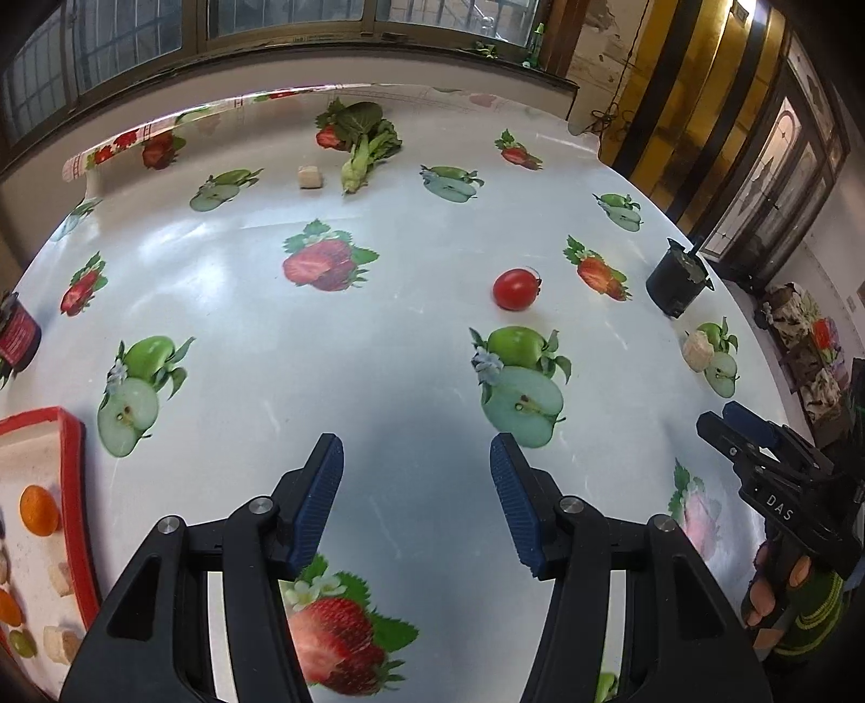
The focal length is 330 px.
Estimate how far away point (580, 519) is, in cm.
6.9
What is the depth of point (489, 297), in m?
0.25
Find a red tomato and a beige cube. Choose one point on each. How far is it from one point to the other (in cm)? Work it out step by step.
Red tomato: pixel (515, 290), depth ≈ 23.0 cm
Beige cube: pixel (311, 177), depth ≈ 29.6 cm
Gap in the image plane ≈ 22.4 cm
Depth gap = 29.6 - 23.0 = 6.6 cm
Distance = √(gap in the image plane² + depth gap²) = √(22.4² + 6.6²) = 23.4 cm
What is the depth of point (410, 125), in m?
0.39
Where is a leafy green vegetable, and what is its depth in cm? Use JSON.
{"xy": [365, 144], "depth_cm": 32.2}
